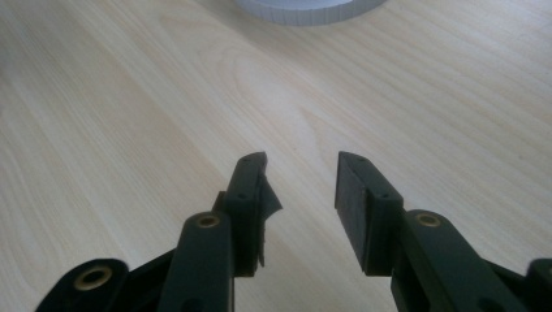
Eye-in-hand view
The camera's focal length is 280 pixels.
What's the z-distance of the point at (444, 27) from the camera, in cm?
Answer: 18.9
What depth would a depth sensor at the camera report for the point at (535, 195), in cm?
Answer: 14.8
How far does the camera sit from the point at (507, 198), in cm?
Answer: 15.0
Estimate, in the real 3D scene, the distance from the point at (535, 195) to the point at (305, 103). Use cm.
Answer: 13.6
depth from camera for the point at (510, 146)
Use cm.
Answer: 15.8
